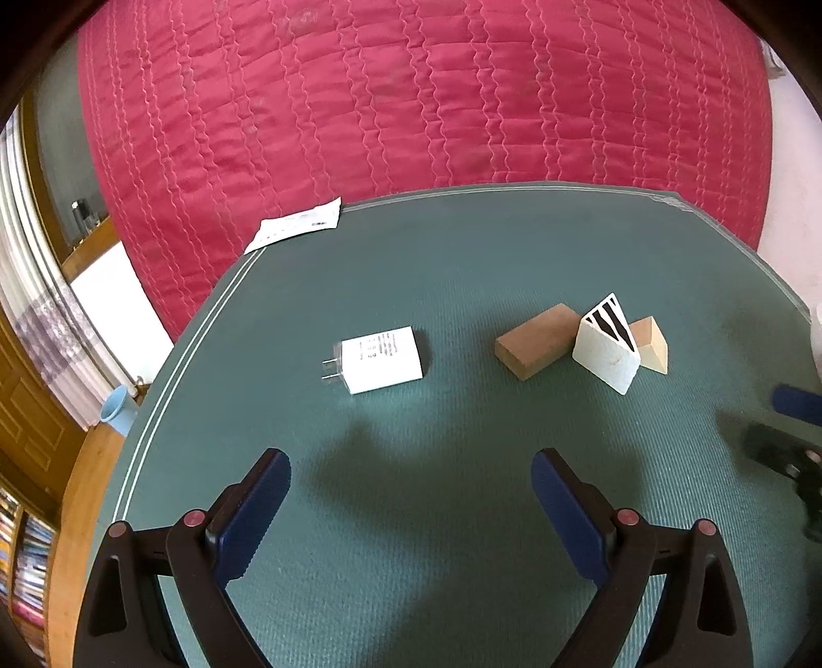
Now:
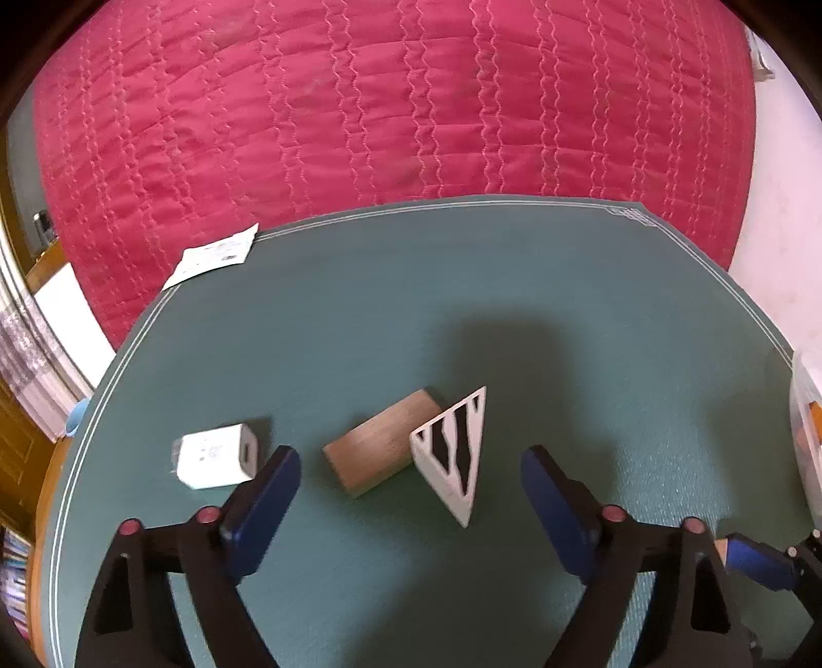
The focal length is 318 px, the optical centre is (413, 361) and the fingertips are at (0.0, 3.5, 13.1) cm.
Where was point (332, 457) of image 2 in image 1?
[507, 345]
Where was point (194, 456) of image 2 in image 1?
[362, 356]
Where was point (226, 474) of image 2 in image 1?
[400, 371]
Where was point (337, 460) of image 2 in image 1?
[511, 347]
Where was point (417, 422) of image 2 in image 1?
[568, 321]
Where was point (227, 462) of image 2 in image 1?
[403, 357]
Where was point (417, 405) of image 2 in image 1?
[562, 312]
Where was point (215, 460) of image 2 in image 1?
[389, 356]
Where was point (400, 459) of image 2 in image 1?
[560, 346]
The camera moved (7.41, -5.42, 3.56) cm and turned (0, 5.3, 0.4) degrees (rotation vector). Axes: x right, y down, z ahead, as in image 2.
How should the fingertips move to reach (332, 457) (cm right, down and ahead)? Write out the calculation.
Match in image 1: (507, 345)
Lens distortion: small
With the camera's turn undone = (507, 345) rotated by (0, -5.3, -0.4) degrees = (476, 345)
Shift in x = 476 - 332 = 144 px
Pixels from centre = 476 - 413 = 63 px
Depth = (focal length × move right - pixels from centre × move ahead) / shift = (318 × 7.41 - 63 × 3.56) / 144 = (2356.38 - 224.28) / 144 = 2132.1 / 144 = 14.8 cm
Right of the camera ≈ -4.0 cm
Down from the camera ≈ 4.8 cm
From the fingertips = (right, down, depth) - fingertips = (-4.0, 4.8, 14.8) - (0.0, 3.5, 13.1) = (-4.0, 1.3, 1.7) cm
Between the fingers? maybe
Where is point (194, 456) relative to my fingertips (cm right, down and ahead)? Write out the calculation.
Match in image 1: (362, 356)
Lens distortion: too large to triangulate
Depth by eye ≈ 13.6 cm
Right of the camera ≈ -11.8 cm
Down from the camera ≈ 5.1 cm
From the fingertips = (right, down, depth) - fingertips = (-11.8, 5.1, 13.6) - (0.0, 3.5, 13.1) = (-11.8, 1.6, 0.5) cm
Between the fingers? no
